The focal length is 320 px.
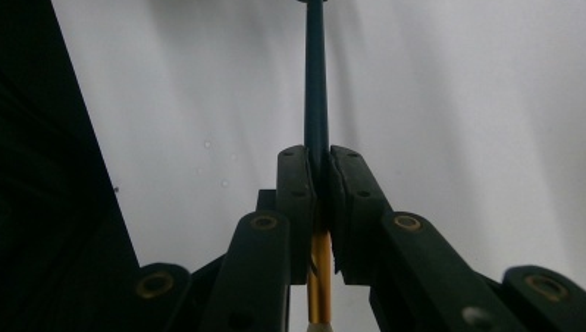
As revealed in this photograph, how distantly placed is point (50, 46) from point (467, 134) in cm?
25.5

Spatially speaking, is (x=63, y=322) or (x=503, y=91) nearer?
(x=503, y=91)

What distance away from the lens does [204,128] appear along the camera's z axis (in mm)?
167

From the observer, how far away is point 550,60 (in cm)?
16.7

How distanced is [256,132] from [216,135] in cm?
2.1

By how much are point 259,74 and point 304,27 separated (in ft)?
0.110

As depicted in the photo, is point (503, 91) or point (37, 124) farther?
point (37, 124)

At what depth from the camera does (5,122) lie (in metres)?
0.220

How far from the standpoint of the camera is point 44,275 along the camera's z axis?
24.3 cm

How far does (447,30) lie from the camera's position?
0.543 feet

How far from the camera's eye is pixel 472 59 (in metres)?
0.167

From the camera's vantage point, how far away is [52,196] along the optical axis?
237 mm

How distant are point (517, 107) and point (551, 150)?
2.9 cm

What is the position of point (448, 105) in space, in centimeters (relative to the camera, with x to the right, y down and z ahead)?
(8.2, -3.2, 16.7)

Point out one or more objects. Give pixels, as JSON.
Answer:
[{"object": "dark handle", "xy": [316, 84]}, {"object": "shiny gold metal ferrule", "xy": [319, 272]}]

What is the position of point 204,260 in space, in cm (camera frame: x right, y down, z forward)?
(-4.7, 5.1, 17.1)

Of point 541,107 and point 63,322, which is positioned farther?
point 63,322

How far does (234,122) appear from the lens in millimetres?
167
